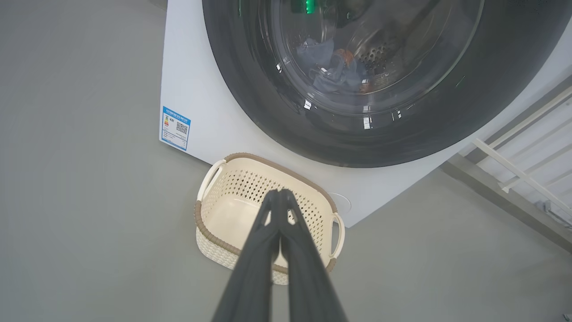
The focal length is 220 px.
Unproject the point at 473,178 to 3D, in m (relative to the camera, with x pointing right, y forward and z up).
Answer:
(1.081, 1.210, -0.123)

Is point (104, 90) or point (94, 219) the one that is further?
point (104, 90)

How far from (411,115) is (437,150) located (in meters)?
0.079

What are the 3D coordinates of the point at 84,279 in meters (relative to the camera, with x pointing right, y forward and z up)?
(-0.316, 0.323, -0.192)

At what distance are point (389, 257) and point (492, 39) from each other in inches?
22.31

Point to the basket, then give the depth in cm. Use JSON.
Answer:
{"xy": [232, 214], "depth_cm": 51.5}

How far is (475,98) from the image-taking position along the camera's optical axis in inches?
11.71

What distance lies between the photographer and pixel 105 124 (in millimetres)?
517

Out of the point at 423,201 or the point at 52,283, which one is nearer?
the point at 52,283

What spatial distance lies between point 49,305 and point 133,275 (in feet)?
0.358

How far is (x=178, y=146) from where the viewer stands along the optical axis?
52.9 centimetres

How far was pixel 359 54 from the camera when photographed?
0.394m

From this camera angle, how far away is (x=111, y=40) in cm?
68.2

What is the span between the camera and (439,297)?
1.951ft

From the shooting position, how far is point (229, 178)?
0.494m

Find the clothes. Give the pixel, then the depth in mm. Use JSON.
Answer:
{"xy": [331, 66], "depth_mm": 426}

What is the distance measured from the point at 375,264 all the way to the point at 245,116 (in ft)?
1.682

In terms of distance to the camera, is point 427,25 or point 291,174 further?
point 291,174

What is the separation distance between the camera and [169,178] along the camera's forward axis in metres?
0.499
